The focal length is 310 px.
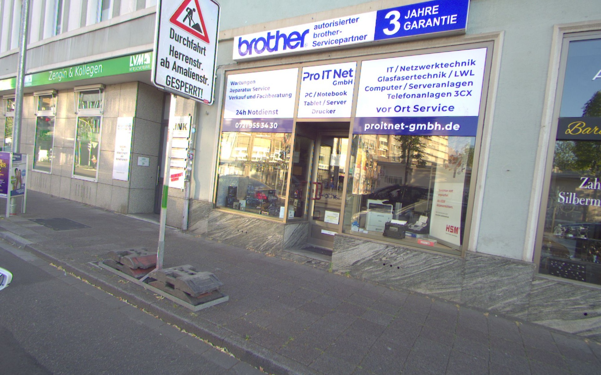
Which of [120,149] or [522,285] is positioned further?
[120,149]

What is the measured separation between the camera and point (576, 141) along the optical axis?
11.3 ft

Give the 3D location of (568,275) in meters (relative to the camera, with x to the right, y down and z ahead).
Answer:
(3.07, 0.88, 3.56)

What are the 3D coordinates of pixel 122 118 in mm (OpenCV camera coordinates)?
(-4619, -1926, 7945)

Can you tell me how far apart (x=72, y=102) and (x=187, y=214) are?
241 inches

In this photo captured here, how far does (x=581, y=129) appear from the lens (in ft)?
11.2

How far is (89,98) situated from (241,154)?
19.9 ft

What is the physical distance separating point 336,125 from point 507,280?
351 cm

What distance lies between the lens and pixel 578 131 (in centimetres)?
347

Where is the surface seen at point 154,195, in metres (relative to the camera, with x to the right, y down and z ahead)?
(-4.00, 0.00, 8.36)

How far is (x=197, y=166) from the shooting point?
6588mm

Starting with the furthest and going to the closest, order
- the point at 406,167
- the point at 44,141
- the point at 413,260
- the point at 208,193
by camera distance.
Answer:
the point at 406,167 > the point at 44,141 > the point at 208,193 > the point at 413,260

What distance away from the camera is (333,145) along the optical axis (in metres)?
11.4

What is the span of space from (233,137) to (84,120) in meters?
5.94

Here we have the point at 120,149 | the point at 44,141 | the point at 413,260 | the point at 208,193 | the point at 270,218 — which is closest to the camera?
the point at 413,260

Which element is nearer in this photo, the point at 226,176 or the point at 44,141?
the point at 226,176

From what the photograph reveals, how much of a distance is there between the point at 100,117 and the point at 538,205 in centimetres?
991

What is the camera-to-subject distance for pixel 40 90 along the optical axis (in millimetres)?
10026

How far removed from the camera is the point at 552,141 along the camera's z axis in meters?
3.60

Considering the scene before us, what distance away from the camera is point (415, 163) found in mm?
16090

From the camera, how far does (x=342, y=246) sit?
477 centimetres

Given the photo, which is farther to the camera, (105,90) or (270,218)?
(105,90)

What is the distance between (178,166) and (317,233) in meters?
3.38
